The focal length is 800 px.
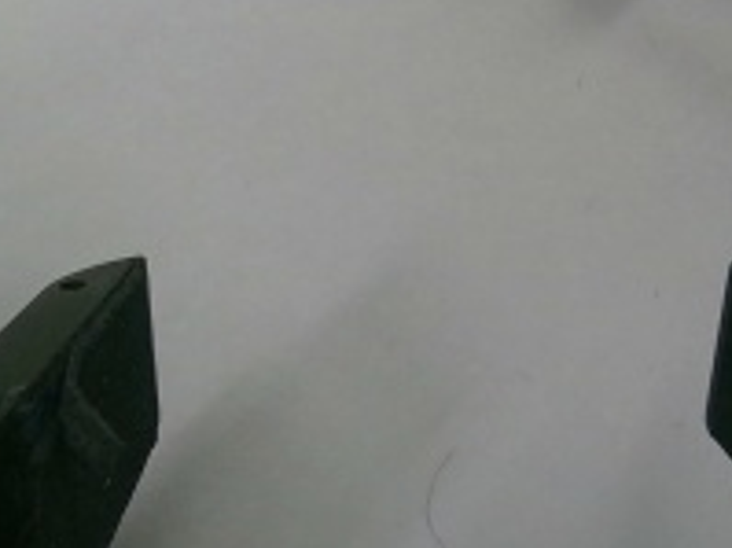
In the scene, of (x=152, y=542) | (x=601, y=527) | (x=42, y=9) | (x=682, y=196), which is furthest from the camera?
(x=682, y=196)

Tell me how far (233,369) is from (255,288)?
0.056 feet

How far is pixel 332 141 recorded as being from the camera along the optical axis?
17.1 cm

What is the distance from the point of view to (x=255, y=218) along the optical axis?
0.157m

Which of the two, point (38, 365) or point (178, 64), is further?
point (178, 64)

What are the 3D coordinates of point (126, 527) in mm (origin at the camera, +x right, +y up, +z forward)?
(-37, -40, 122)

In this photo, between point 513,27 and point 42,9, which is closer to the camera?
point 42,9

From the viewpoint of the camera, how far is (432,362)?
152 millimetres

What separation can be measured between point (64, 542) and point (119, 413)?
0.056ft

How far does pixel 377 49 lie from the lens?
0.616ft

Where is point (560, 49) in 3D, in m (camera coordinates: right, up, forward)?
(0.049, 0.057, 0.206)

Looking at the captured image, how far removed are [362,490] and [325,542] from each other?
0.036 feet

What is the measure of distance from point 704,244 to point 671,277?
15 millimetres

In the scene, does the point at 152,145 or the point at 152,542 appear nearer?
the point at 152,542

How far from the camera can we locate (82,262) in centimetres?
14.2

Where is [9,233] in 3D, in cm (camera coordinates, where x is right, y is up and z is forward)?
(-6.3, 0.7, 14.1)

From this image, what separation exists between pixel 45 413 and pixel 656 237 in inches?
5.93

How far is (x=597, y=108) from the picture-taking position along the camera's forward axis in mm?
199

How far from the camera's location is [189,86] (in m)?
0.168

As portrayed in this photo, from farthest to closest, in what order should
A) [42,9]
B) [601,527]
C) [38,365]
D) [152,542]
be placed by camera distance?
[42,9] → [601,527] → [152,542] → [38,365]

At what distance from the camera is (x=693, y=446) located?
0.159 metres

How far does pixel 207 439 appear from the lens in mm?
133

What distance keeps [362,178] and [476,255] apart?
0.029m
